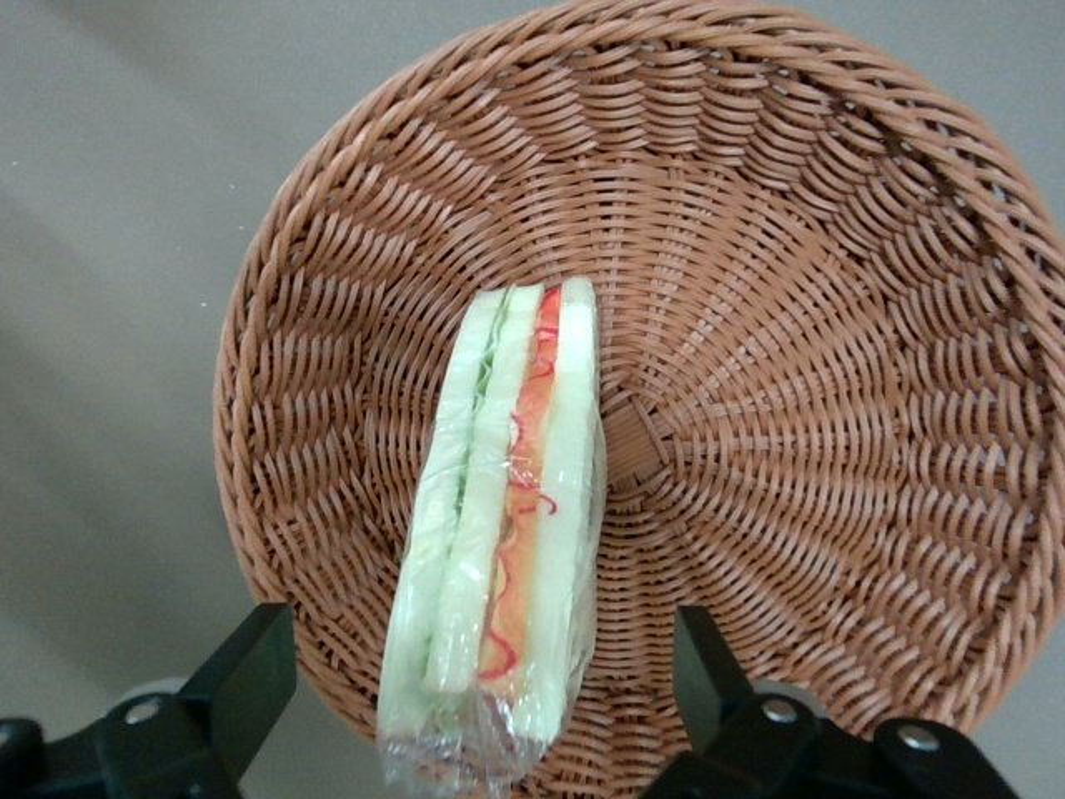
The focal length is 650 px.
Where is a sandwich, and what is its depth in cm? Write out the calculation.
Location: (493, 541)
Opposite edges: (413, 516), (597, 555)
Size in pixels = √((597 − 413)² + (555 − 516)²) = 188 px
Real size ≈ 5.5 cm
Distance from the camera = focal length × real size / size in pixels = 650 × 5.5 / 188 = 19.0 cm
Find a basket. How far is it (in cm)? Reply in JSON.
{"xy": [834, 332], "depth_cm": 23.8}
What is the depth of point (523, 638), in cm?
16.7
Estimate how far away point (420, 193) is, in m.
0.23
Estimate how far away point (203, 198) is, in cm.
27.7
